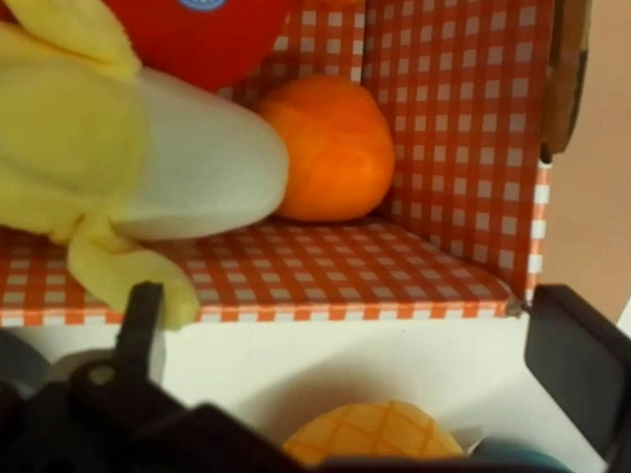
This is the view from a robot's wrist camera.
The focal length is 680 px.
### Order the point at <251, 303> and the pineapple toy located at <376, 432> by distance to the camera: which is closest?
Of the point at <251, 303> and the pineapple toy located at <376, 432>, the one in front from the camera's view is the point at <251, 303>.

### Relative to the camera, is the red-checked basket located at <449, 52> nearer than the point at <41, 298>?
no

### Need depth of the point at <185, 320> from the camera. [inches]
Along the camera's viewing axis, the point at <185, 320> is 6.5in out.

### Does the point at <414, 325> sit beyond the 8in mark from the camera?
yes

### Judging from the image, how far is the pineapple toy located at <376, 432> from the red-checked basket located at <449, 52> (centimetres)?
The distance from the pineapple toy located at <376, 432> to the red-checked basket located at <449, 52> is 16.4cm.

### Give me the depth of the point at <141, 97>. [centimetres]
In this image, the depth of the point at <141, 97> is roughly 17.4cm.

